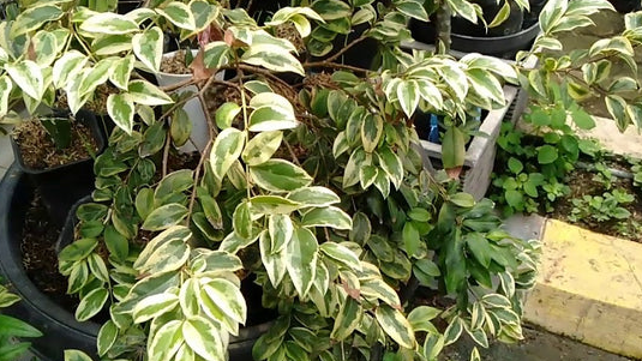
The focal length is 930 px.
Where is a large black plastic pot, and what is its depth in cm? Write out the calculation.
Position in the image: (480, 42)
Endpoints: (412, 35), (531, 43)
Size in pixels = √((531 − 412)² + (43 − 35)²) = 119 px
Actual size ≈ 26.7 cm
Distance = focal length × actual size / size in pixels = 930 × 26.7 / 119 = 208.7 cm
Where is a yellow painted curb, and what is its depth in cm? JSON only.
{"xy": [635, 304], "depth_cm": 182.0}
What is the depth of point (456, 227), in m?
1.385
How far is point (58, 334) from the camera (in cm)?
131.5
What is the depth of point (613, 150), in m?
2.231
